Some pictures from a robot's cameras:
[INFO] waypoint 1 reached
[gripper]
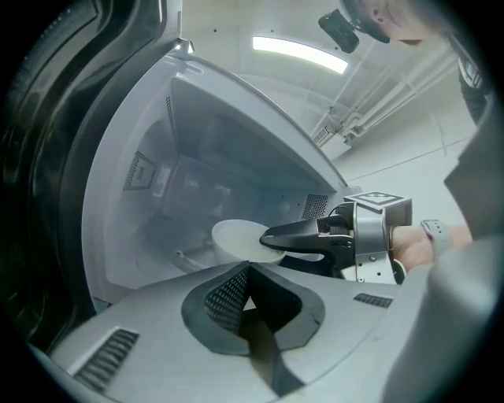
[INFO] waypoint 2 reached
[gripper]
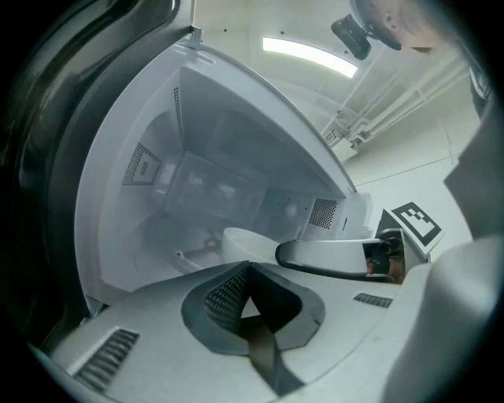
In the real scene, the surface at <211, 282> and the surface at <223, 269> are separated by 22 mm, point to point.
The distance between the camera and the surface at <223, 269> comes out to 87 mm.
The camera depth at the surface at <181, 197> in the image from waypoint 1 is 297 mm.
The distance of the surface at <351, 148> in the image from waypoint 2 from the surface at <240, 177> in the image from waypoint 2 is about 2908 mm.
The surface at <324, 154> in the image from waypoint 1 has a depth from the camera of 154 mm.
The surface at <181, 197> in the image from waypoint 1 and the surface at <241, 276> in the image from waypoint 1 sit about 290 mm from each other.
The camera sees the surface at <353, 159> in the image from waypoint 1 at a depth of 2116 mm.
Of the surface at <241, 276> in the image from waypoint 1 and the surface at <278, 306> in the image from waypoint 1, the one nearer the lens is the surface at <278, 306> in the image from waypoint 1.
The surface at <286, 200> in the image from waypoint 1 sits 296 mm from the camera.
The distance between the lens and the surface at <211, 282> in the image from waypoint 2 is 65 mm.
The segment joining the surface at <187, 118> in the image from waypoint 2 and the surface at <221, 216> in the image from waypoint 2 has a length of 271 mm.
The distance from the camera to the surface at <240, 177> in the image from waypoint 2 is 350 mm.
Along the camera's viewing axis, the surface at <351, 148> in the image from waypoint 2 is 1982 mm out.
